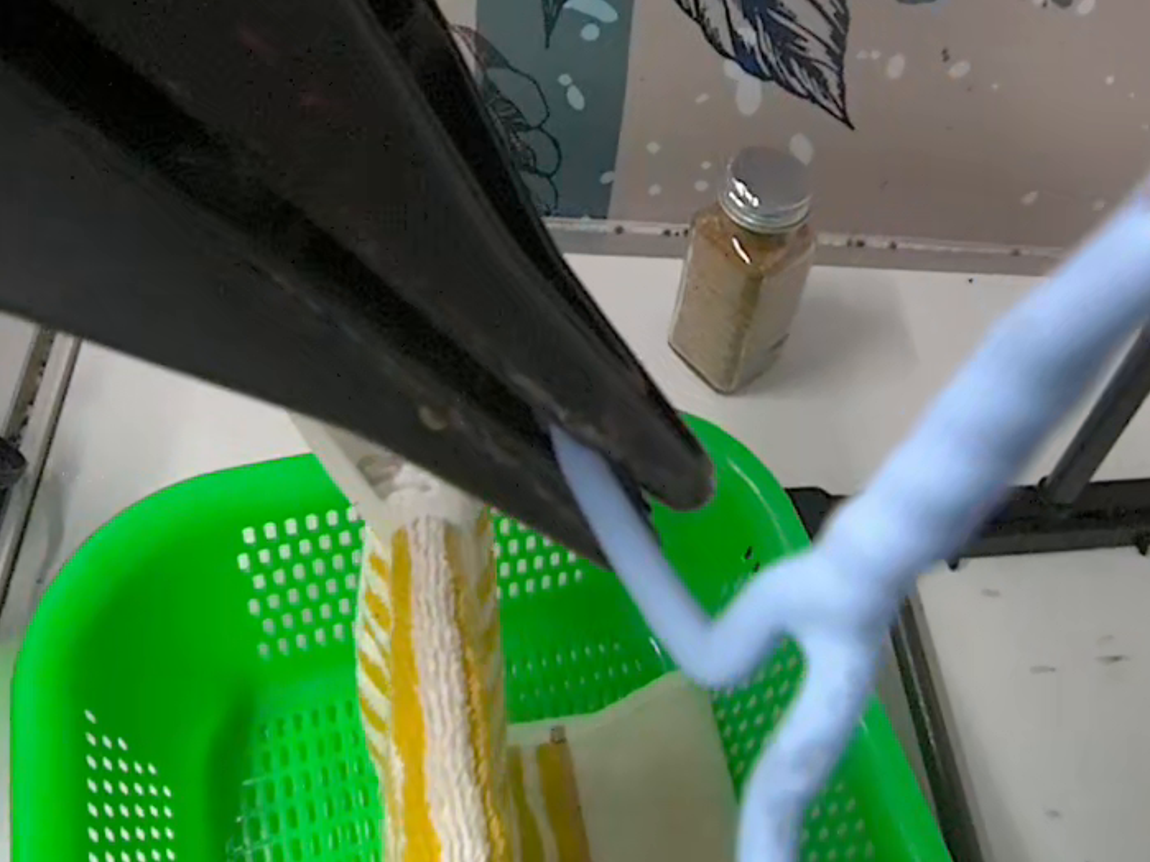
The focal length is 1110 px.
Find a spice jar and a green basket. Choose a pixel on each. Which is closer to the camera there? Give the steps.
Spice jar: at (749, 240), depth ≈ 51.6 cm
Green basket: at (191, 767), depth ≈ 41.7 cm
Compare the depths: 41.7 < 51.6
Answer: green basket
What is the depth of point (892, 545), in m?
0.065
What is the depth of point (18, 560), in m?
0.470
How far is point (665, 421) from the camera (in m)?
0.118
